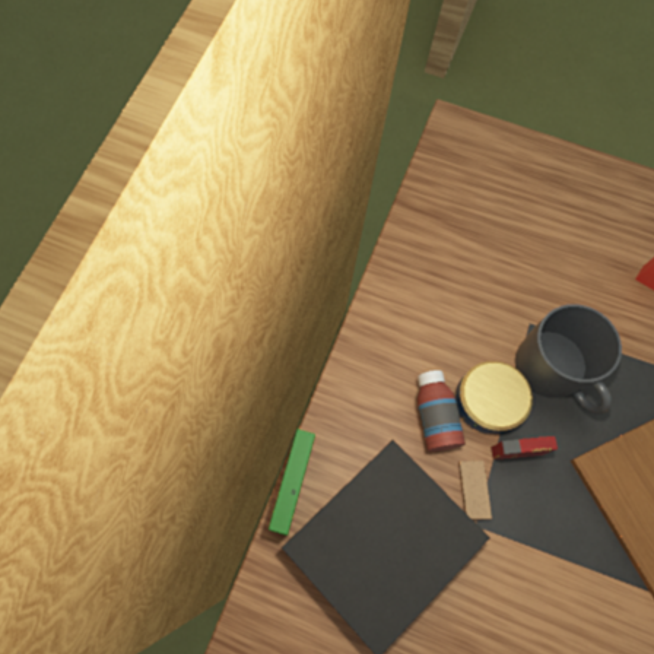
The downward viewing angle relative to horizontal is 68 degrees.
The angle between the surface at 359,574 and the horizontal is 0 degrees.
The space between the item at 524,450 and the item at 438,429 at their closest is 36 mm.
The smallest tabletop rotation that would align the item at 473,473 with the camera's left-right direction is 87 degrees.
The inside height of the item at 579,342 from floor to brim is 76 mm.
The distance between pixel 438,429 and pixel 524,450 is 98 mm.
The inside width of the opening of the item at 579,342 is 88 mm.
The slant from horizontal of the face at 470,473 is 1 degree.
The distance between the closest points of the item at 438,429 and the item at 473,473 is 16 mm.
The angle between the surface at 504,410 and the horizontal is 0 degrees.
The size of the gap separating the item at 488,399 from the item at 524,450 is 14 mm.
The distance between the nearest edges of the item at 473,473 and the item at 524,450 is 13 mm.
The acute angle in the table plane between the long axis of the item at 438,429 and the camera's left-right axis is 81 degrees.
